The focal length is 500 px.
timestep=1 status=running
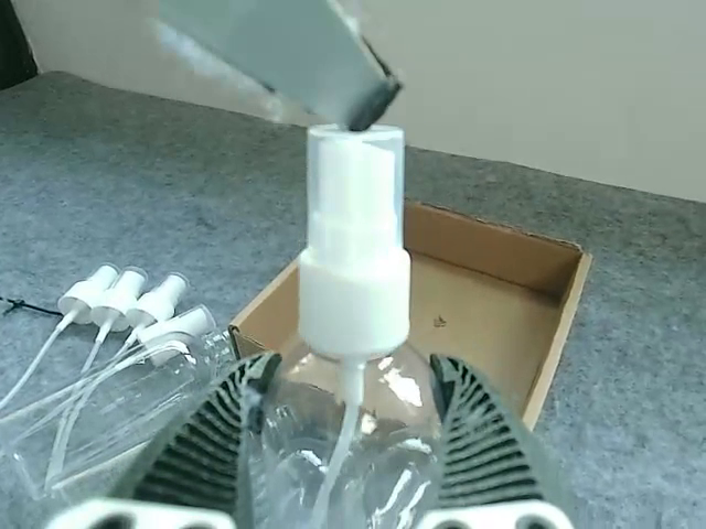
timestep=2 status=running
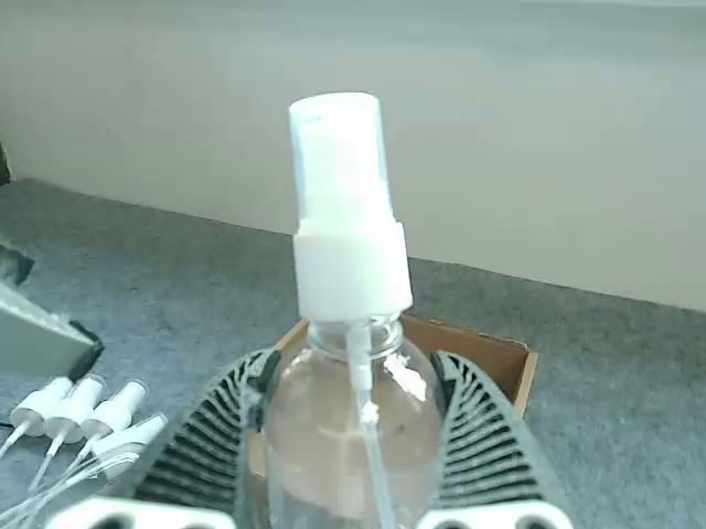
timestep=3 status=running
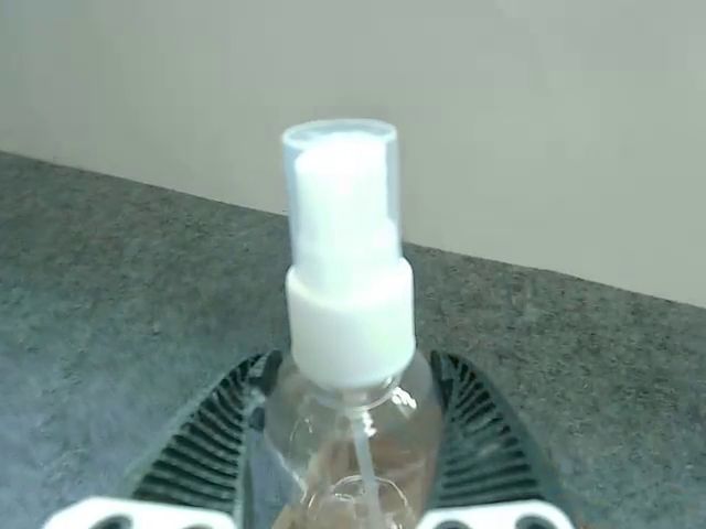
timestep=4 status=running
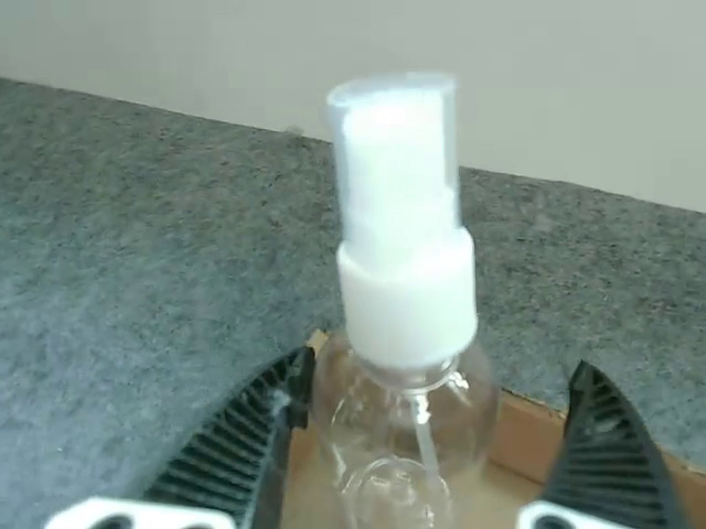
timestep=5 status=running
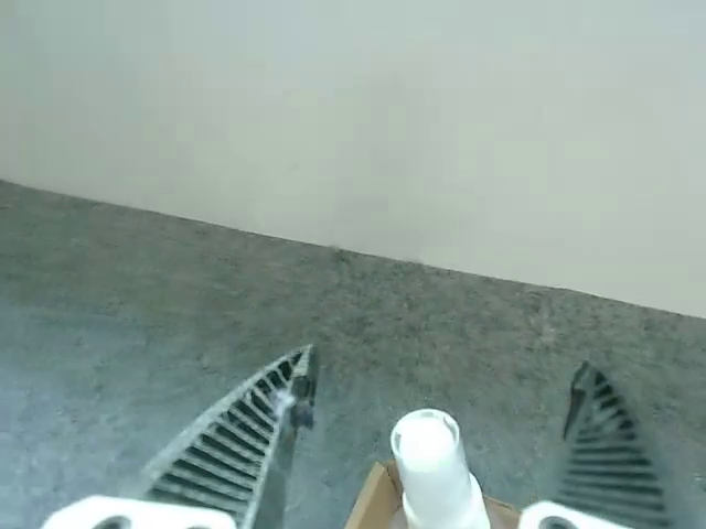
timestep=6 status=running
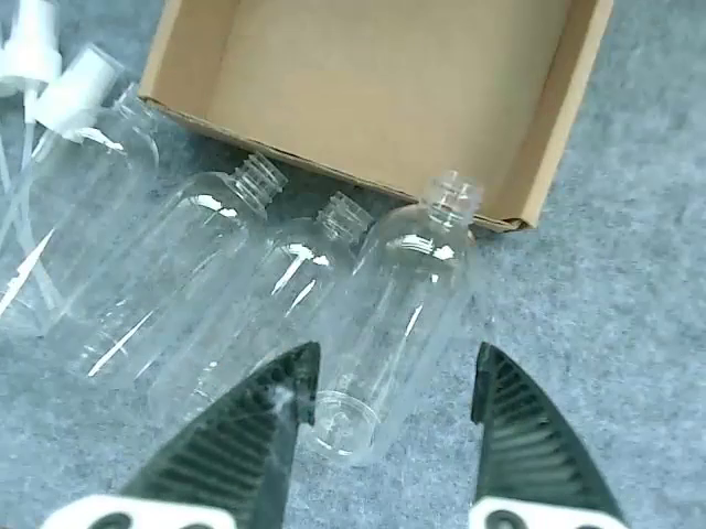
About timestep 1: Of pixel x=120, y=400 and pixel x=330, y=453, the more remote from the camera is pixel x=120, y=400.
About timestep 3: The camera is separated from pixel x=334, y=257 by 4 inches.
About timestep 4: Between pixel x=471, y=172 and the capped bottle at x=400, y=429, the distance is 8 inches.
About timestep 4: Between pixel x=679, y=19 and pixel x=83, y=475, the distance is 11 inches.
